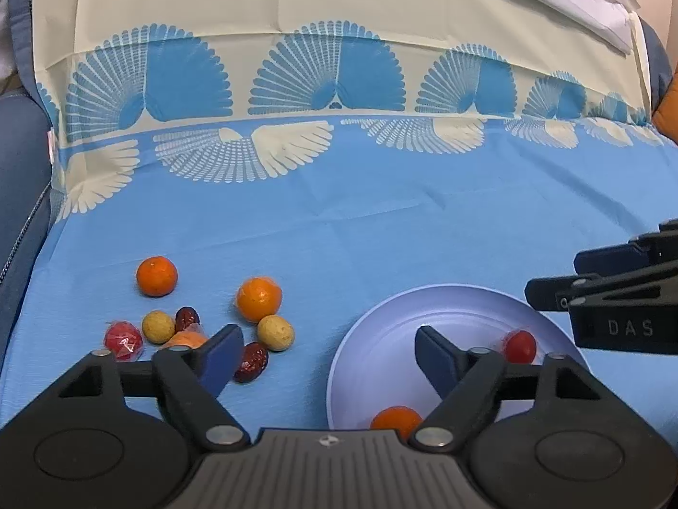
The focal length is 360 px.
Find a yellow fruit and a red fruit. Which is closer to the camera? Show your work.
Yellow fruit: pixel (274, 330), depth ≈ 25.0 cm
Red fruit: pixel (519, 345), depth ≈ 22.7 cm
Depths: 22.7 < 25.0
Closer: red fruit
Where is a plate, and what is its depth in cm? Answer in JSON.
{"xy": [375, 373], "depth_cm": 23.7}
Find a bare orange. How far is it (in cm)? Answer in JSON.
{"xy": [156, 273], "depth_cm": 27.8}
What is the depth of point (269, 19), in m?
0.457
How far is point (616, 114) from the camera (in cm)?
78.8
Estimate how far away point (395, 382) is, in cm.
23.4
